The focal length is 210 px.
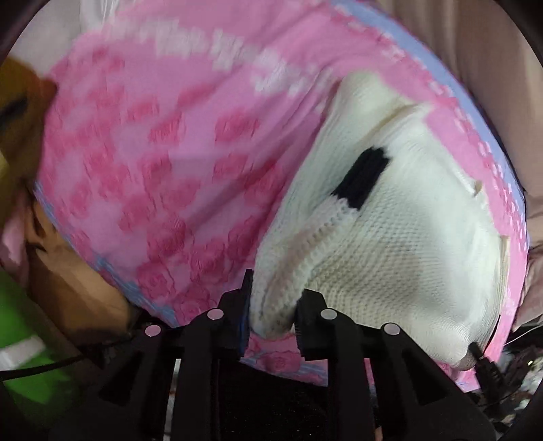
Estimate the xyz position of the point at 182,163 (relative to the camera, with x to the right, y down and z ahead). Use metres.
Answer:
(-0.068, -0.045, 0.145)

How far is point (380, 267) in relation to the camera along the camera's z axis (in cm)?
14.4

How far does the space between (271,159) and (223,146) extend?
0.04 m

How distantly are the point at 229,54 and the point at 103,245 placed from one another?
22.3 centimetres

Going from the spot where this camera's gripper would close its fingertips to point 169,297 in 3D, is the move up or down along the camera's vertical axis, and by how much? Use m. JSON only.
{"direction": "down", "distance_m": 0.022}

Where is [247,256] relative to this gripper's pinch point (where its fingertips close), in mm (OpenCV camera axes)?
(-16, -12, 12)

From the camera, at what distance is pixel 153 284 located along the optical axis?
0.451 ft

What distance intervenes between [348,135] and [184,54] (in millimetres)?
195

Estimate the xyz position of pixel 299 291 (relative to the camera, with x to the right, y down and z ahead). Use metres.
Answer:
(0.013, 0.032, 0.094)

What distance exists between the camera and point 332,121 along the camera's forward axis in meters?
0.16

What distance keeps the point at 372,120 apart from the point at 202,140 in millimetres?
151

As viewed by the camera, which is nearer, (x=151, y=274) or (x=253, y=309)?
(x=253, y=309)

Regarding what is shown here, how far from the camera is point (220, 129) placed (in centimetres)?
15.4

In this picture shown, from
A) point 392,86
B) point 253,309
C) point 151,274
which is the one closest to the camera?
point 253,309

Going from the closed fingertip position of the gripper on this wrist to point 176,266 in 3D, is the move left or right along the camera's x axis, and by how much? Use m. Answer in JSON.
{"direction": "left", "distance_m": 0.067}

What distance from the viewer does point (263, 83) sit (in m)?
0.17

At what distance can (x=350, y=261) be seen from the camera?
0.14m

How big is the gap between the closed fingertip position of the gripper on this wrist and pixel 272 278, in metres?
0.03

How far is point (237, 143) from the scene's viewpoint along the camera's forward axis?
155 mm

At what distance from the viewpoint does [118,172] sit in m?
0.13

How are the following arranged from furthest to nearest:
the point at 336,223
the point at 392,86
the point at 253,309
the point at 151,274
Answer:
1. the point at 392,86
2. the point at 151,274
3. the point at 336,223
4. the point at 253,309

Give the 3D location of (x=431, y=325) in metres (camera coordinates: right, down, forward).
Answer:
(0.176, 0.112, 0.157)

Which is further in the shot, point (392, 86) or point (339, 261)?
point (392, 86)

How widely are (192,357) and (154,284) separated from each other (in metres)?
0.10

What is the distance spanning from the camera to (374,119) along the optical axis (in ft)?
0.53

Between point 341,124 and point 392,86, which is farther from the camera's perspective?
point 392,86

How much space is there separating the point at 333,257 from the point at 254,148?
10.1 cm
